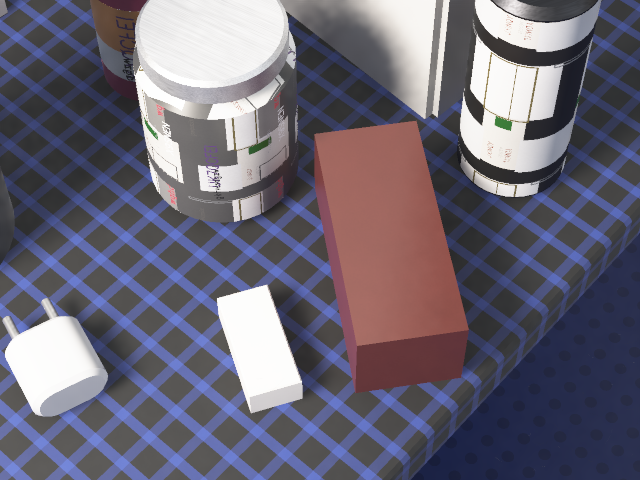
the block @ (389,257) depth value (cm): 65
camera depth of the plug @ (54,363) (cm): 64
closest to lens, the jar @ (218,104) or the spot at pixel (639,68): jar @ (218,104)
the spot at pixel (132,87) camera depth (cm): 75
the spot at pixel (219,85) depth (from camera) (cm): 63
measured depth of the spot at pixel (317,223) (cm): 71
